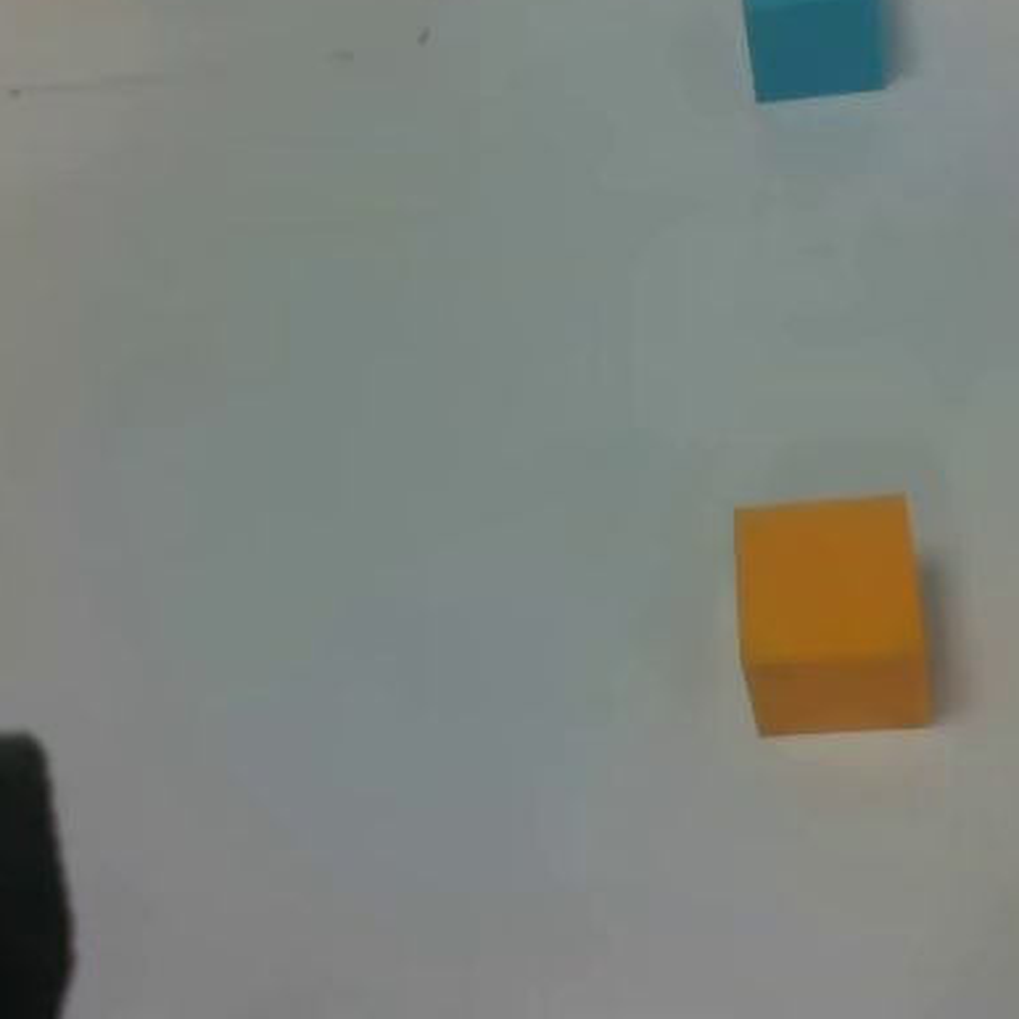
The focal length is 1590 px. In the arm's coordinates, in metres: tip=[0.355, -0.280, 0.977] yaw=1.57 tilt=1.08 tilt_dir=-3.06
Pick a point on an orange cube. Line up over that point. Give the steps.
Orange cube: at (830, 613)
Where the gripper would land: below the picture
Gap right in the picture: about 0.024 m
Gap up in the picture: about 0.133 m
Picture right, in the arm's axes = (cos(yaw), sin(yaw)) = (cos(1.57), sin(1.57)) = (0.001, 1.000)
Picture up, in the arm's axes = (-sin(yaw), cos(yaw)) = (-1.000, 0.001)
Move = gap right * picture right + gap up * picture up = 0.024 * (0.001, 1.000) + 0.133 * (-1.000, 0.001) = (-0.133, 0.024) m
New position = tip + move = (0.355, -0.280) + (-0.133, 0.024) = (0.222, -0.256) m
Length of the move = sqrt((-0.133)^2 + 0.024^2) = 0.135 m
Lined up already (within 0.02 m)? 0.135 >= 0.02, so no
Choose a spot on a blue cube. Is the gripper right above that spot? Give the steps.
Blue cube: at (809, 3)
Where the gripper would land: below the picture
Gap right in the picture: about 0.042 m
Gap up in the picture: about 0.334 m
Picture right, in the arm's axes = (cos(yaw), sin(yaw)) = (cos(1.57), sin(1.57)) = (0.001, 1.000)
Picture up, in the arm's axes = (-sin(yaw), cos(yaw)) = (-1.000, 0.001)
Move = gap right * picture right + gap up * picture up = 0.042 * (0.001, 1.000) + 0.334 * (-1.000, 0.001) = (-0.334, 0.042) m
New position = tip + move = (0.355, -0.280) + (-0.334, 0.042) = (0.021, -0.238) m
Length of the move = sqrt((-0.334)^2 + 0.042^2) = 0.337 m
Lined up (within 0.02 m)? 0.337 >= 0.02, so no
